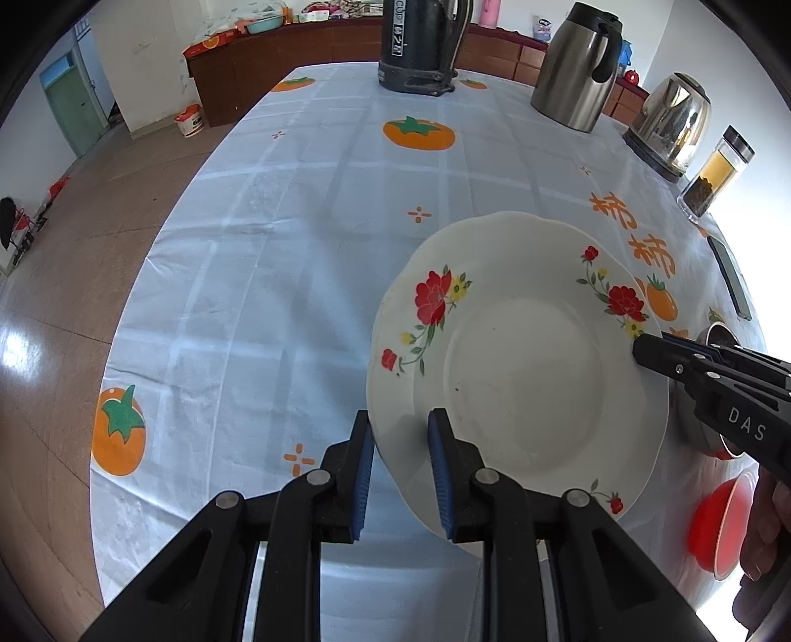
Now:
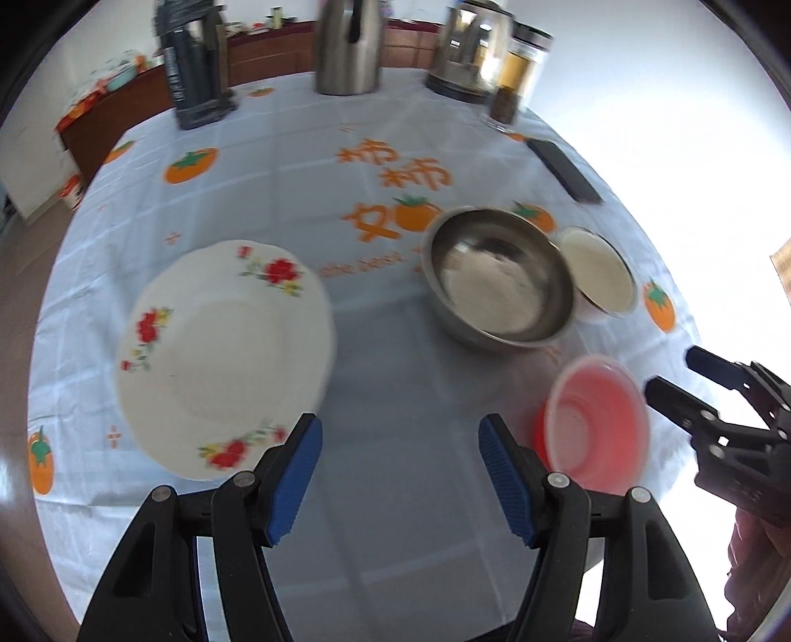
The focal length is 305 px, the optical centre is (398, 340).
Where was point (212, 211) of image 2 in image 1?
[472, 204]
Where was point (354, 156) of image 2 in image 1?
[607, 209]
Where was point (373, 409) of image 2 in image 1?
hidden
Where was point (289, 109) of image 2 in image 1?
[518, 118]
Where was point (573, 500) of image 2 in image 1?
on the gripper
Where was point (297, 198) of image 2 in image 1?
hidden
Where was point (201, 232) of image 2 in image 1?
hidden
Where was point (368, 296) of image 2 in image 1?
hidden
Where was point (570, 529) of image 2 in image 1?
on the gripper
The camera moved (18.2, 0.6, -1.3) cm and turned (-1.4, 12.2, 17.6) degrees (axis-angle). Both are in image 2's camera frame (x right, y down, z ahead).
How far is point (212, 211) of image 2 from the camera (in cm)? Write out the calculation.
In image 1: (472, 204)
Lens distortion: too large to triangulate
Depth by eye ≈ 27.5 cm
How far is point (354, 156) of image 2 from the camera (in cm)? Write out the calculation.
In image 1: (607, 209)
Lens distortion: too large to triangulate
Depth by eye ≈ 33.1 cm
